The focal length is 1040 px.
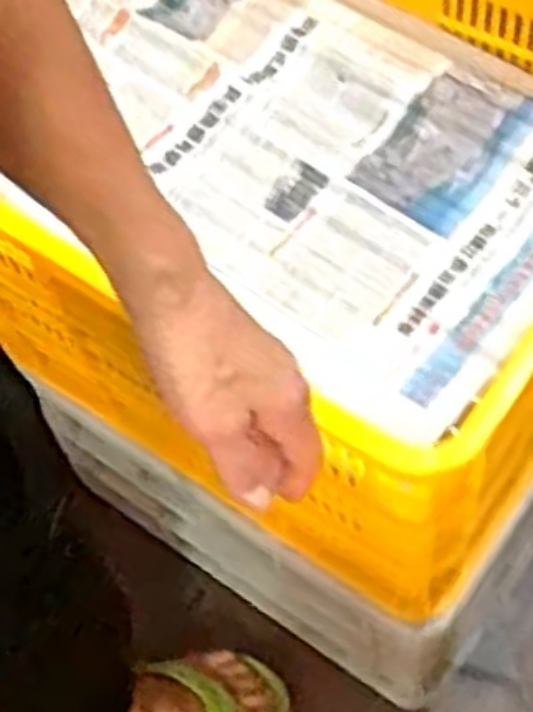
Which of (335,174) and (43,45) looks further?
(335,174)

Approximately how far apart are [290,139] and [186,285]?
417 millimetres

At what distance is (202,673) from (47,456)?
2.220 feet

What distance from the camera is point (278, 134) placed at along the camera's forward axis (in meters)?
0.84

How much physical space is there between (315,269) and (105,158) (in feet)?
1.24

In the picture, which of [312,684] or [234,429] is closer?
[234,429]

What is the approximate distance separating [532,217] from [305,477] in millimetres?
347

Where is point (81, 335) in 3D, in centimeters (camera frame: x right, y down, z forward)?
(-14.7, -1.7, 84.3)

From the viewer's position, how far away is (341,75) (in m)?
0.87

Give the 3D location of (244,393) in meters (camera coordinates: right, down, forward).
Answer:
(-0.010, 0.016, 0.463)

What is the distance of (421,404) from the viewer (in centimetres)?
70.7

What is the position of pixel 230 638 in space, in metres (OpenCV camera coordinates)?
(-0.039, 0.317, 1.175)

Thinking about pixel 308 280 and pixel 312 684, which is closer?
pixel 308 280

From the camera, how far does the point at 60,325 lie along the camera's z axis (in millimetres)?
849

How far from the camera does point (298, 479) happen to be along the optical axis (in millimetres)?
536

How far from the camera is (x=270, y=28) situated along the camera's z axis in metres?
0.91

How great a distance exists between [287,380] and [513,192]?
0.38 meters

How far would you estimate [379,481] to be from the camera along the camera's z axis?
2.181 ft

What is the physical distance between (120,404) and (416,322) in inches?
11.49

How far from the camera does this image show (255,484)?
49.7 cm

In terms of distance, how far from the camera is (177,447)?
90.8 centimetres

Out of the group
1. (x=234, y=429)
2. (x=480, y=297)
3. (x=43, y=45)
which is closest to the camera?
(x=43, y=45)

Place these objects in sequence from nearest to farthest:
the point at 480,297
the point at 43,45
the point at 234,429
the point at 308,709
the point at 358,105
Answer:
the point at 43,45, the point at 234,429, the point at 480,297, the point at 358,105, the point at 308,709
